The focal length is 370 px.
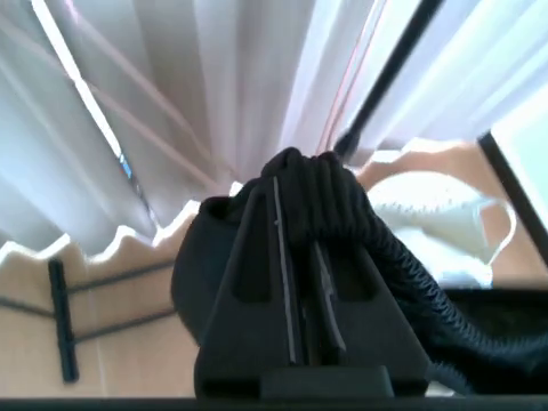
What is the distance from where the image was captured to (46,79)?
632mm

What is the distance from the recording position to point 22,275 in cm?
124.3

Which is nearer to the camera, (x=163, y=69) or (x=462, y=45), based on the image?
(x=163, y=69)

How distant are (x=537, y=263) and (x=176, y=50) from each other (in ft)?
5.17

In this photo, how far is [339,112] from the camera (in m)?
1.10

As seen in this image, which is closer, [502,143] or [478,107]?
[478,107]

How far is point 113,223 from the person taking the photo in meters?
1.26

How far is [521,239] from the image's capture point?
5.065ft

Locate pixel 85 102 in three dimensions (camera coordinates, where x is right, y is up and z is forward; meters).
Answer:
(-0.360, 0.197, 0.692)

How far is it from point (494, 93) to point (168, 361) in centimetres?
141.8

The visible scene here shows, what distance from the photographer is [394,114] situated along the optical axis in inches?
46.09

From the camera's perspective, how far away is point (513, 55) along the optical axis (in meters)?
1.07

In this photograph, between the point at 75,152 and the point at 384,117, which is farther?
the point at 384,117

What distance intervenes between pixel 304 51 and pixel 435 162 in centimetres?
106.2

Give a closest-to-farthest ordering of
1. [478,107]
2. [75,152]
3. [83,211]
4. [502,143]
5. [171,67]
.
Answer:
[171,67] → [75,152] → [83,211] → [478,107] → [502,143]

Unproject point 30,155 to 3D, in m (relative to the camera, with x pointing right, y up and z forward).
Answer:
(-0.535, 0.109, 0.793)

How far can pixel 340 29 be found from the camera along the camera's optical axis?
0.80 meters

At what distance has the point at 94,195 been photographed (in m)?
1.07

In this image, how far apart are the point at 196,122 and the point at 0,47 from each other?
42.1 centimetres

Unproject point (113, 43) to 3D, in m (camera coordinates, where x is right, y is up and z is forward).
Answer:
(-0.270, 0.272, 0.612)

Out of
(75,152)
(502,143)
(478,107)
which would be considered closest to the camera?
(75,152)

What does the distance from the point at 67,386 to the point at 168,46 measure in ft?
3.57

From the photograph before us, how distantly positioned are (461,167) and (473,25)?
2.888 feet
